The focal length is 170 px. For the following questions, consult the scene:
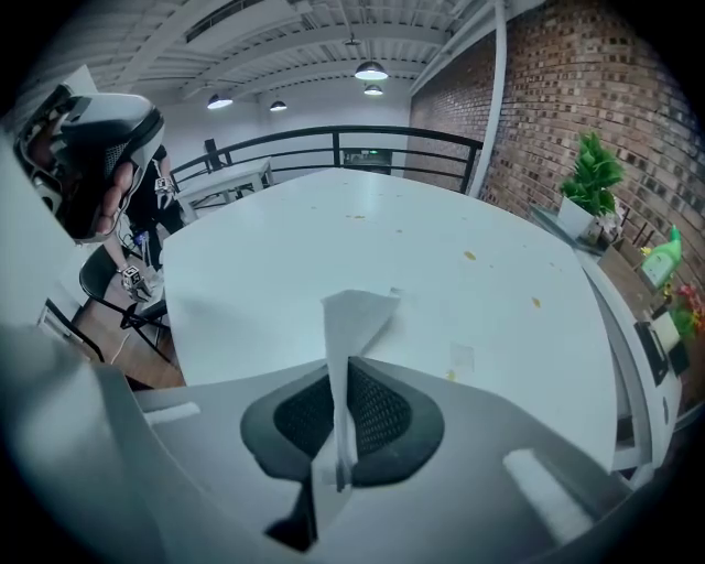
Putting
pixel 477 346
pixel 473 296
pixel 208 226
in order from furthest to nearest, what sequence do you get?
pixel 208 226
pixel 473 296
pixel 477 346

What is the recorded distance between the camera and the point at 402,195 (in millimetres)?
329

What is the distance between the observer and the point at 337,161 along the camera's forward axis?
154.1 cm

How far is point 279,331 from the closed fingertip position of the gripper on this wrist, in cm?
5.3

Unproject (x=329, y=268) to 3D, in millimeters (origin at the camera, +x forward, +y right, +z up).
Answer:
(174, -22, 5)

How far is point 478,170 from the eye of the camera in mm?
1191

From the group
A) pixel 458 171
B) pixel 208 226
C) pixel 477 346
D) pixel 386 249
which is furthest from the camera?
pixel 458 171

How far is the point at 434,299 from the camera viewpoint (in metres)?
0.141

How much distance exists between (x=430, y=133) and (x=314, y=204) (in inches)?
64.47

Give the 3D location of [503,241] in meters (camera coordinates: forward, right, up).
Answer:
(0.208, 0.247, 0.049)

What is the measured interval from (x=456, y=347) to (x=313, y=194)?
368 millimetres

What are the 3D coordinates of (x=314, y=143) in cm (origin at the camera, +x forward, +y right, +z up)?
(369.9, -94.6, 340.9)

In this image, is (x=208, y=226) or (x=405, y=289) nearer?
(x=405, y=289)

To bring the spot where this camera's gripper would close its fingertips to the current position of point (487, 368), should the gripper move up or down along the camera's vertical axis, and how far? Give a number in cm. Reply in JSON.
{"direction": "down", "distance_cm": 1.9}

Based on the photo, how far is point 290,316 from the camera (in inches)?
5.22

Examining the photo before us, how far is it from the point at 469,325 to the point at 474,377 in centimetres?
4.4

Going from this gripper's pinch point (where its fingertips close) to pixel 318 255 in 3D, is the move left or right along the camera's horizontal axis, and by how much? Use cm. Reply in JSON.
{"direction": "left", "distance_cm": 3.0}

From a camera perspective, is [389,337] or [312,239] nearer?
[389,337]

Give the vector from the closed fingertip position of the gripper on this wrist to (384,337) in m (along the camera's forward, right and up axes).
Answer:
(0.011, 0.033, 0.005)

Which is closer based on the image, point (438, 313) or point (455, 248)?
point (438, 313)

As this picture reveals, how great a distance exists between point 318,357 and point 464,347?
0.110m

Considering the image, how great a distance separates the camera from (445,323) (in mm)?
123

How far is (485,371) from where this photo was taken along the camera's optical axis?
9.2 cm

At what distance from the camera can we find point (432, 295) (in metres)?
0.144

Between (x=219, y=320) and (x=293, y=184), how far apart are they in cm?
40.9

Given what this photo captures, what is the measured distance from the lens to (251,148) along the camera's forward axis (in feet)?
11.076

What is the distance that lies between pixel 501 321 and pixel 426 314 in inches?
3.02
